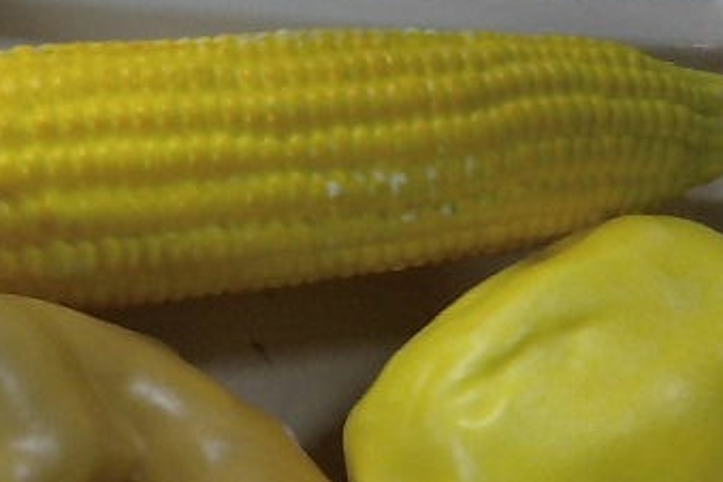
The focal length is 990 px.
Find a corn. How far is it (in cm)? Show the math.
Location: (143, 169)
Opposite edges: (321, 31), (335, 276)
Size in pixels = √((335 - 321)² + (276 - 31)²) = 245 px
Physical size ≈ 4.5 cm
Depth = focal length × physical size / size in pixels = 990 × 4.5 / 245 = 18.2 cm
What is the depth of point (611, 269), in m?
0.170
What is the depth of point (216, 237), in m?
0.172
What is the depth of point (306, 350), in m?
0.206
